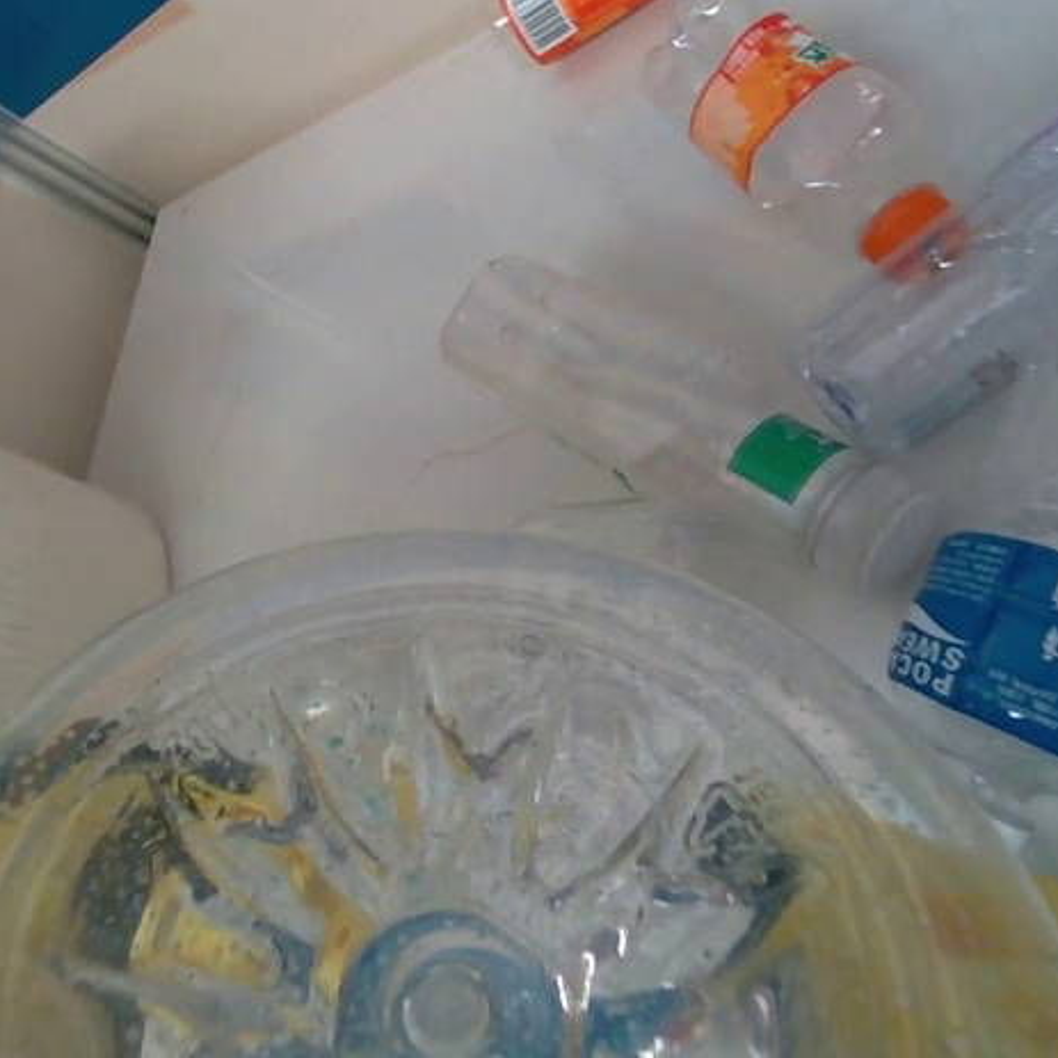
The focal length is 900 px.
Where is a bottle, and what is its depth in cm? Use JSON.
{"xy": [645, 401], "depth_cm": 33.1}
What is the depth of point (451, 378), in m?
0.482
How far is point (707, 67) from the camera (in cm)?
35.5
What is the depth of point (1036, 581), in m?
0.218
